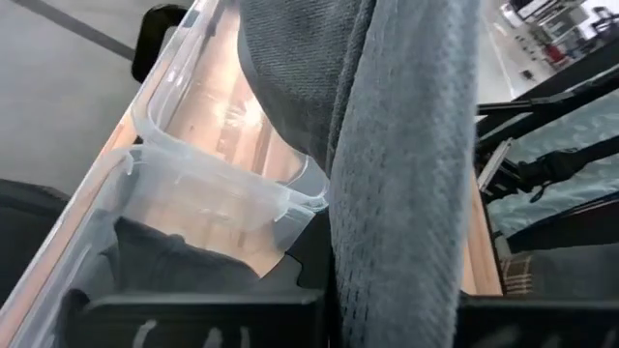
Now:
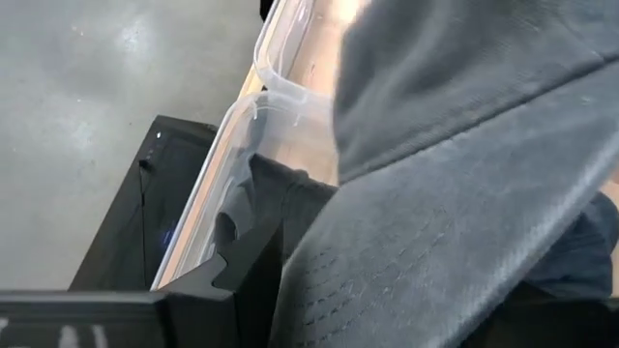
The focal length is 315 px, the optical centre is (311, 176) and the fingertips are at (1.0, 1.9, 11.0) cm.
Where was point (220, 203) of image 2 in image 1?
[70, 277]
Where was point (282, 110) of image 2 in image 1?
[160, 167]
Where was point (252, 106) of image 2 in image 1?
[128, 159]
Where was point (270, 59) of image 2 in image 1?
[151, 111]
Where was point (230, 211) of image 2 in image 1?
[85, 286]
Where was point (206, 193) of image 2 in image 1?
[52, 265]
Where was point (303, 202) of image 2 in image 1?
[178, 271]
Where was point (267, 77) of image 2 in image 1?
[145, 129]
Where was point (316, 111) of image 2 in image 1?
[201, 169]
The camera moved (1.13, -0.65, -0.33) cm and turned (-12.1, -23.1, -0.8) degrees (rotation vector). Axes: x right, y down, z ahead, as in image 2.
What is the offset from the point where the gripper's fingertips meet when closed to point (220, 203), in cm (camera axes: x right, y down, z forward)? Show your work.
In image 1: (70, 277)
Lens distortion: small, but the point shifts too little to triangulate reliably
Depth ≈ 23.8 cm
Right of the camera = (x − centre x) × depth / focal length = (220 − 311) × 23.8 / 315 = -6.9 cm
Down from the camera = (y − centre y) × depth / focal length = (203 − 176) × 23.8 / 315 = 2.0 cm
From the fingertips = (right, down, depth) − fingertips = (-6.9, 2.0, 23.8) − (1.0, 1.9, 11.0) = (-7.9, 0.1, 12.8) cm
Would the fingertips close on that exact spot? no
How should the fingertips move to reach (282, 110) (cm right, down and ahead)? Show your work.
In image 1: (160, 167)
Lens distortion: small, but the point shifts too little to triangulate reliably
Depth ≈ 24.3 cm
Right of the camera = (x − centre x) × depth / focal length = (282 − 311) × 24.3 / 315 = -2.2 cm
Down from the camera = (y − centre y) × depth / focal length = (110 − 176) × 24.3 / 315 = -5.1 cm
From the fingertips = (right, down, depth) − fingertips = (-2.2, -5.1, 24.3) − (1.0, 1.9, 11.0) = (-3.2, -7.0, 13.3) cm
Would the fingertips close on that exact spot? no
